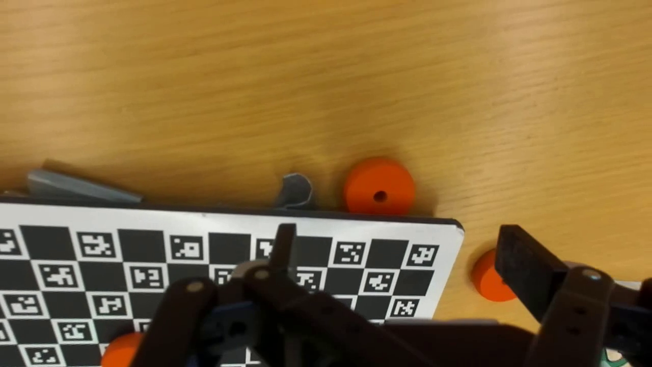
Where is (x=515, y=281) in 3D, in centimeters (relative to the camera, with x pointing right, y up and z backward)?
(7.2, -3.7, -14.4)

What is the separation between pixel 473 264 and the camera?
0.760 feet

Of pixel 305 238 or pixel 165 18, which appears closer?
pixel 165 18

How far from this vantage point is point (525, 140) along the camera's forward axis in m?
0.20

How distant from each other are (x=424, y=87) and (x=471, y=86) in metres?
0.02

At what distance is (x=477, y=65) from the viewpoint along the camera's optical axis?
6.93 inches

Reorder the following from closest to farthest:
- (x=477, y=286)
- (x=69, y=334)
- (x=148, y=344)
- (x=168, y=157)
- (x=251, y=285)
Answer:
(x=148, y=344), (x=251, y=285), (x=168, y=157), (x=69, y=334), (x=477, y=286)

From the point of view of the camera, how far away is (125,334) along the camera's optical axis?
0.20 meters

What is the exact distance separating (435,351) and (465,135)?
0.433 ft

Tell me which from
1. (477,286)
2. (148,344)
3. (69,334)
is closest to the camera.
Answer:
(148,344)

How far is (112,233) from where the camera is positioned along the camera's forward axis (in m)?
0.17

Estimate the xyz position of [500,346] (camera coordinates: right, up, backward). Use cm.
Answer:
(4.1, -3.8, -8.8)

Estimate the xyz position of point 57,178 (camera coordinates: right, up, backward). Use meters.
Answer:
(-0.123, 0.003, -0.170)

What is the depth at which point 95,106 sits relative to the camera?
0.539 ft

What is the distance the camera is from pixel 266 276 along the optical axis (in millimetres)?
113

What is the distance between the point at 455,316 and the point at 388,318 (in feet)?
0.19

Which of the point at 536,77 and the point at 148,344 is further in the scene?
the point at 536,77

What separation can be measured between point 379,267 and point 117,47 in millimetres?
160

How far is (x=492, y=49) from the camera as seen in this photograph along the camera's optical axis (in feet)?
0.57

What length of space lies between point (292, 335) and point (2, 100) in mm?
163

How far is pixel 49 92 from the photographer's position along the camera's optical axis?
160 mm

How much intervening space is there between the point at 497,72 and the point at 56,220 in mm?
212

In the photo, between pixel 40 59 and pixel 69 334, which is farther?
pixel 69 334
